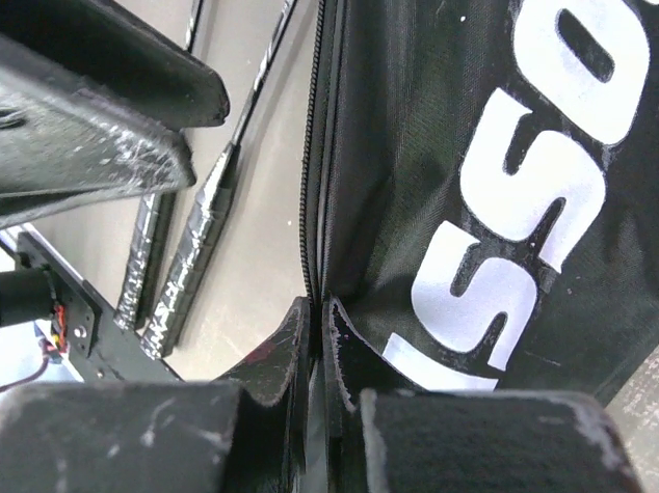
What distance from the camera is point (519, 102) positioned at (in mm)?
181

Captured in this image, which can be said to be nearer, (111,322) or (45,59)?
(45,59)

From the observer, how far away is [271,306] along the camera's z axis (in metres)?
0.302

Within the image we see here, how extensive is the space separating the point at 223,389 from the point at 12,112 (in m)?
0.089

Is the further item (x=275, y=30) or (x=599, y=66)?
(x=275, y=30)

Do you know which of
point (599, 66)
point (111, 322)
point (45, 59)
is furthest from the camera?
point (111, 322)

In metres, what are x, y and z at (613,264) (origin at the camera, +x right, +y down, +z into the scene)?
(0.125, 0.008, 0.178)

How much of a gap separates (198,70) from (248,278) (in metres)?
0.215

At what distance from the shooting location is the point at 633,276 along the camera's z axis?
0.175 metres

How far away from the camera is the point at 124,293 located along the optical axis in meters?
0.372

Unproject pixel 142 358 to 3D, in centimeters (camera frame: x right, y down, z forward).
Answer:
(-18.8, 11.3, 40.6)

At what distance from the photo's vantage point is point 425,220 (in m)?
0.199

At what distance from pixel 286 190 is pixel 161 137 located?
19.0 cm

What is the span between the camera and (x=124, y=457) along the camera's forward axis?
30 mm

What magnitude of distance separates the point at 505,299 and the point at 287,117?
0.178 meters

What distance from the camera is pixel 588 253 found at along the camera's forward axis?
181mm

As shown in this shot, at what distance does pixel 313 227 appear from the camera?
136mm

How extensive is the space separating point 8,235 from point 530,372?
0.650 meters

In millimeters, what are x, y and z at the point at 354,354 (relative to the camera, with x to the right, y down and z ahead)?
(6, 25, 92)

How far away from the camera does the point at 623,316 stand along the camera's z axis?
179 millimetres

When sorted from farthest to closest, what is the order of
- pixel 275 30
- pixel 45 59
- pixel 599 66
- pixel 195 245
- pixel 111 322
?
pixel 111 322 → pixel 195 245 → pixel 275 30 → pixel 599 66 → pixel 45 59

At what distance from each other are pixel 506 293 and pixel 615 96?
9.5 centimetres

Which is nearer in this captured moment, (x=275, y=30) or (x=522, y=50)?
(x=522, y=50)
